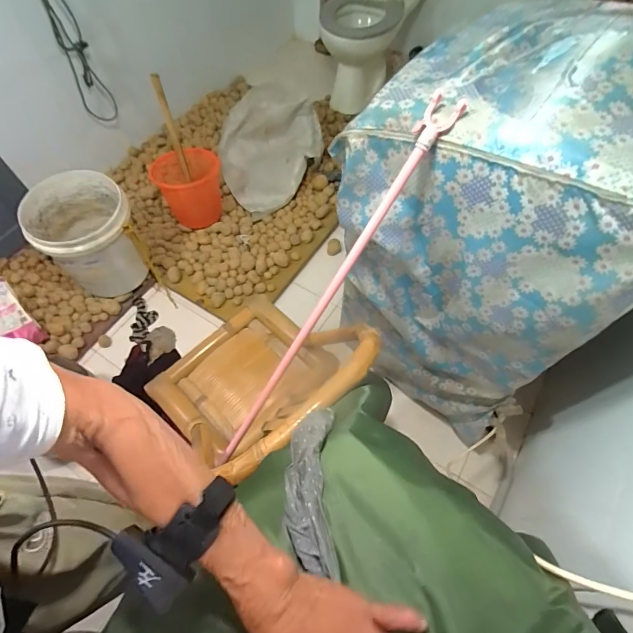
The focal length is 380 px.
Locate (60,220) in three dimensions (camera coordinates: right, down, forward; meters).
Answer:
(-0.872, -0.326, 1.301)

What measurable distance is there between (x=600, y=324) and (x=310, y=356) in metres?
0.598

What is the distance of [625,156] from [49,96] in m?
1.729

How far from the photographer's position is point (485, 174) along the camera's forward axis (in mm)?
528

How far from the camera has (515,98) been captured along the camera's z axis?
1.707 ft

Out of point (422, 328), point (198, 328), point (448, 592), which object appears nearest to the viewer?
point (448, 592)

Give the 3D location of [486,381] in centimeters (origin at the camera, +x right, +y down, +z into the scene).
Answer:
(39.3, 15.1, 88.6)

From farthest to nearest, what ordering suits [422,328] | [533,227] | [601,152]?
[422,328] → [533,227] → [601,152]

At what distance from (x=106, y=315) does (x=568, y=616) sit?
4.608 feet

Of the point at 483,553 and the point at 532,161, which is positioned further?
the point at 532,161

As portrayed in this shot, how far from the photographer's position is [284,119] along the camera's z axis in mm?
1480

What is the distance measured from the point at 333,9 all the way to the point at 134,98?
865 mm

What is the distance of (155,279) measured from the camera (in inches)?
54.80

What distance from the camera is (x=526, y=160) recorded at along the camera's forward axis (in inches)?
18.97

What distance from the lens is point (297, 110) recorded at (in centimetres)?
145.0

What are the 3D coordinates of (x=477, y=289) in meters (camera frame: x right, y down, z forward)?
(0.282, -0.047, 0.672)

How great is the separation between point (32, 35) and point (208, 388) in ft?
4.101

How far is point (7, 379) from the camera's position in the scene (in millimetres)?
213

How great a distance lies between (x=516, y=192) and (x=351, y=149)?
10.41 inches

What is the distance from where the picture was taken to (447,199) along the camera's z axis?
59.7 cm

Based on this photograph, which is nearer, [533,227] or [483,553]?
[483,553]

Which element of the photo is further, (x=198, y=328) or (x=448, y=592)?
(x=198, y=328)

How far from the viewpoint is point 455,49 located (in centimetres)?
64.4
